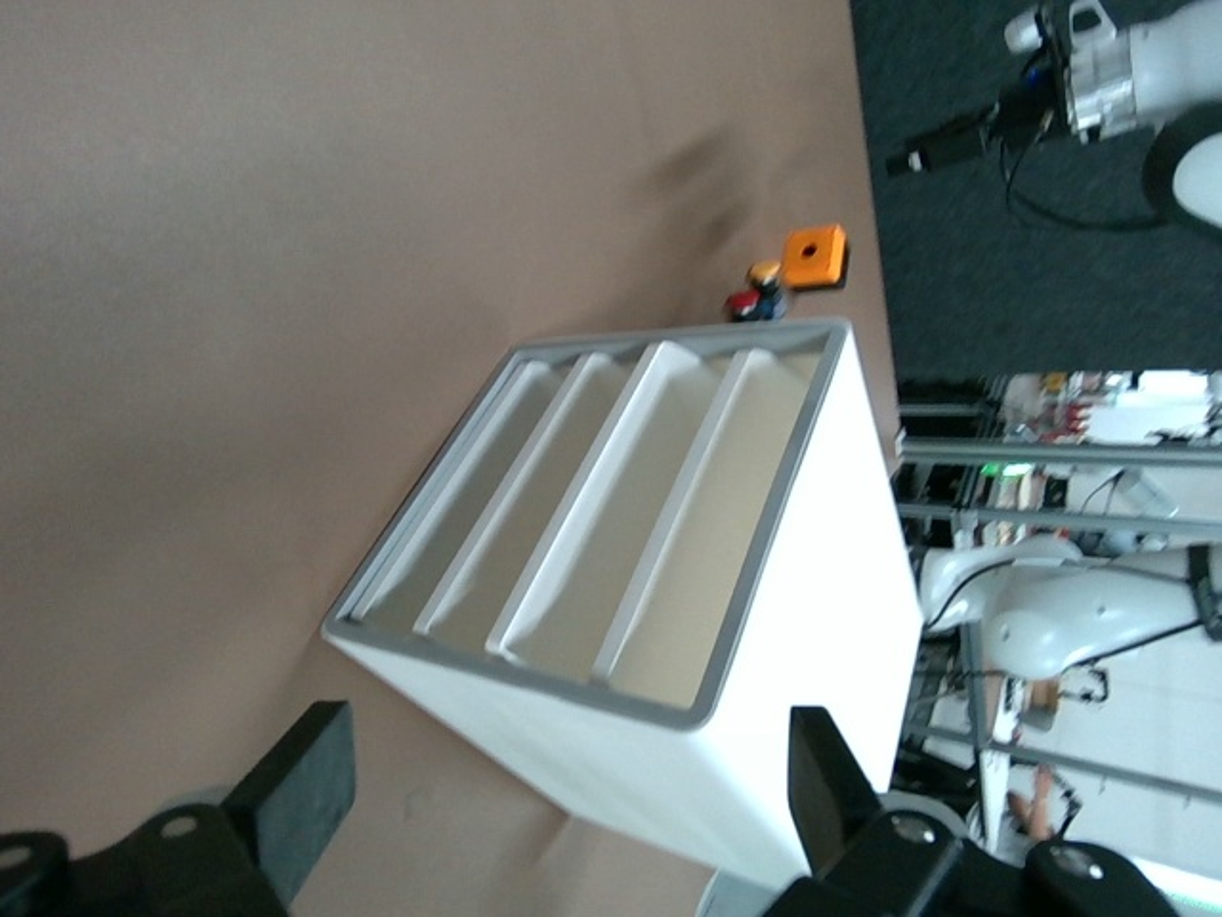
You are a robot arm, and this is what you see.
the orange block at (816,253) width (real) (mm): 89
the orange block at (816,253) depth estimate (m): 1.077
